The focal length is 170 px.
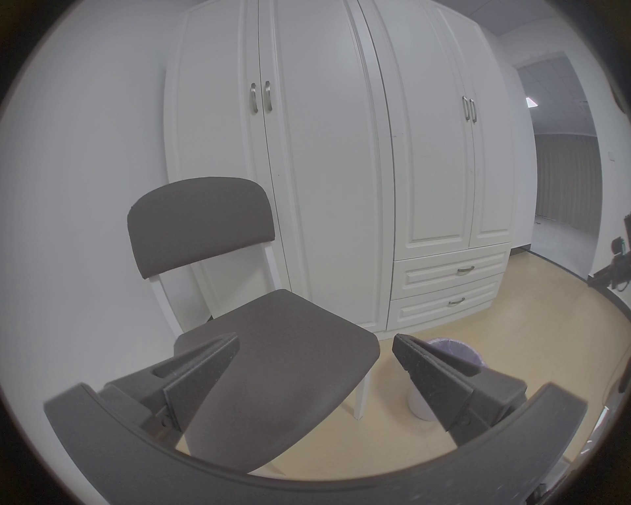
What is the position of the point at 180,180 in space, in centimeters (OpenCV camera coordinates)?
(-33.1, -17.7, 33.0)

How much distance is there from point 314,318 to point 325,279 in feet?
0.813

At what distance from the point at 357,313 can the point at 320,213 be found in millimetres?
443

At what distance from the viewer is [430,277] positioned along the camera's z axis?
643mm

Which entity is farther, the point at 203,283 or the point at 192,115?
the point at 203,283

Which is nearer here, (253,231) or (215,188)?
(215,188)

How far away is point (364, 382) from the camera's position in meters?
0.346

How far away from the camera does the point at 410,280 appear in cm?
64.5

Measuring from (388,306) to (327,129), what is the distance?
0.714m

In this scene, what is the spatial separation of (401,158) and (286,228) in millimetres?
454

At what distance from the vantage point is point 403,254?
604mm

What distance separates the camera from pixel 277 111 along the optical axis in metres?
0.427

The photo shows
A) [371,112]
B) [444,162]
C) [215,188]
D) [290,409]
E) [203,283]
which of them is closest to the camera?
[290,409]

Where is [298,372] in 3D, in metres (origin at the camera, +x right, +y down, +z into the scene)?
(-0.029, 0.206, 0.257)

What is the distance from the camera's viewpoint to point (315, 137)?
0.461m

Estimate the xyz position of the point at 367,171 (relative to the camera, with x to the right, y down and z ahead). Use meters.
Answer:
(0.168, -0.262, 0.501)

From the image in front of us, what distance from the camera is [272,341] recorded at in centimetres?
33.2

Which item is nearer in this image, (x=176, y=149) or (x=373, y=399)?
(x=176, y=149)

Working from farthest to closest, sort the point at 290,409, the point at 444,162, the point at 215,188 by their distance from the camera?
1. the point at 444,162
2. the point at 215,188
3. the point at 290,409

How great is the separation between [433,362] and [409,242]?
620 mm

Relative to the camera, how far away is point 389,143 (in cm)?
46.9

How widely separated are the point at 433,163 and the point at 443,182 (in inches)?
3.24

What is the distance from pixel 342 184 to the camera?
51.5cm
